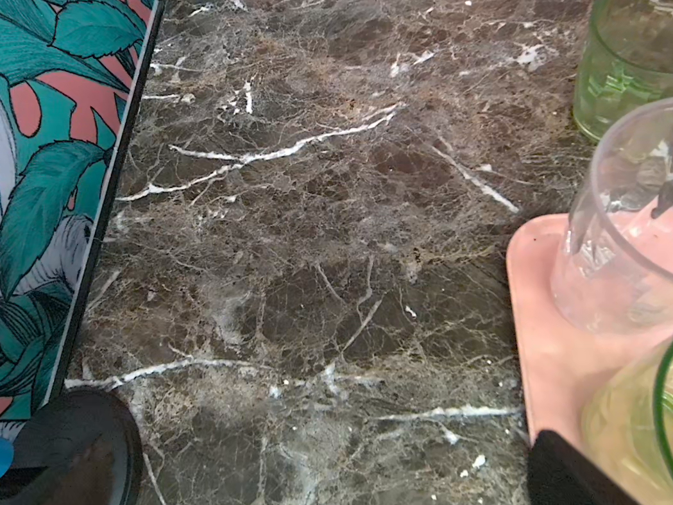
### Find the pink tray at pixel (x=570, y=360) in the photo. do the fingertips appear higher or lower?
lower

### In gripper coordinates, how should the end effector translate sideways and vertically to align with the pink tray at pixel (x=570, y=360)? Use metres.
0.167 right, 0.120 down

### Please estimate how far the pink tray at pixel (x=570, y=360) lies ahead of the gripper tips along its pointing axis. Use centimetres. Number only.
14.5

